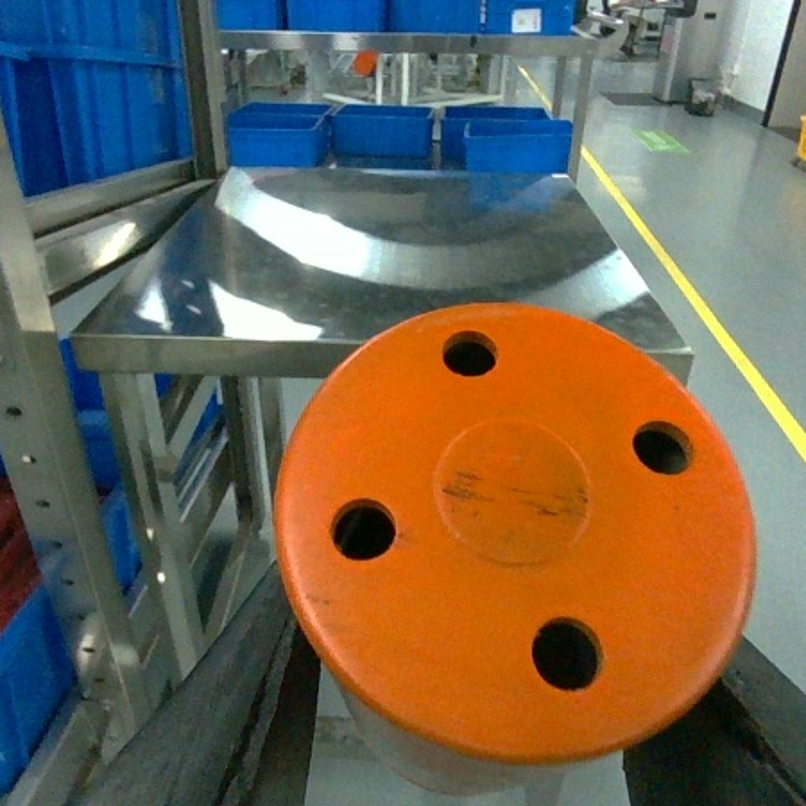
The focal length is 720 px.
the round orange cap aperture needed - 44 mm
the round orange cap z distance from camera - 65 mm
